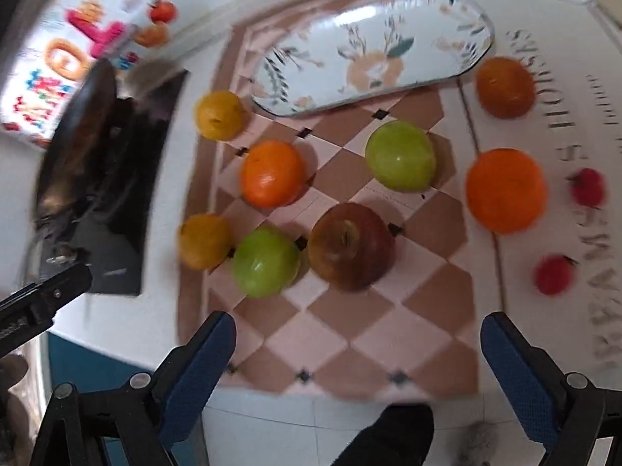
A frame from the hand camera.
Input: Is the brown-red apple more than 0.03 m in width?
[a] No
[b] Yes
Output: [b] Yes
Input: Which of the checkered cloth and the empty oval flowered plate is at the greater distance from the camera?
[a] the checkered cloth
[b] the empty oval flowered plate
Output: [b] the empty oval flowered plate
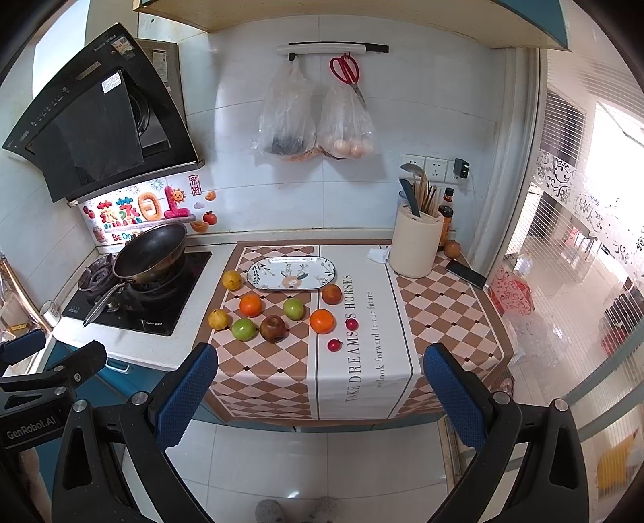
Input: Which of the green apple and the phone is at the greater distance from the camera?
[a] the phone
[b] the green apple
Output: [a] the phone
